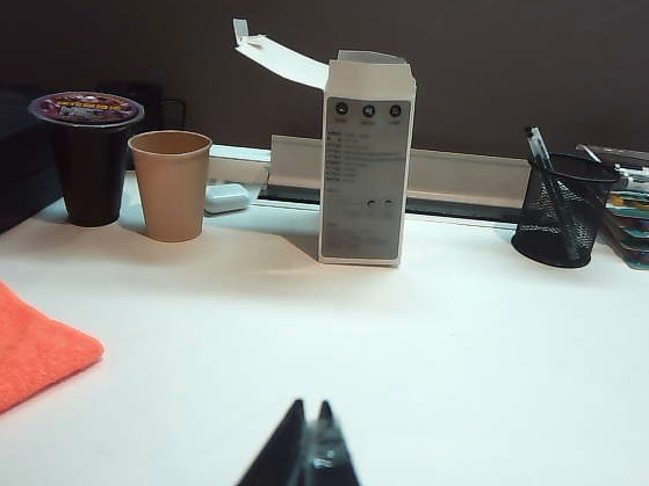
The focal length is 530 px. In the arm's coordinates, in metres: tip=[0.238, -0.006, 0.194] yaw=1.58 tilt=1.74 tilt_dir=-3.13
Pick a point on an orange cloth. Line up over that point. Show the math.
Orange cloth: at (21, 353)
Spot straight below the gripper: below the picture
Error right in the picture ≈ -0.203 m
Error up in the picture ≈ 0.214 m
Picture right, in the arm's axes = (cos(yaw), sin(yaw)) = (cos(1.58), sin(1.58)) = (-0.009, 1.000)
Picture up, in the arm's axes = (-sin(yaw), cos(yaw)) = (-1.000, -0.009)
Move = error right * picture right + error up * picture up = -0.203 * (-0.009, 1.000) + 0.214 * (-1.000, -0.009) = (-0.212, -0.205) m
Goal = tip + move = (0.238, -0.006) + (-0.212, -0.205) = (0.026, -0.211) m
Length of the move = sqrt((-0.212)^2 + (-0.205)^2) = 0.295 m
Lined up already (within 0.02 m)? 0.295 >= 0.02, so no
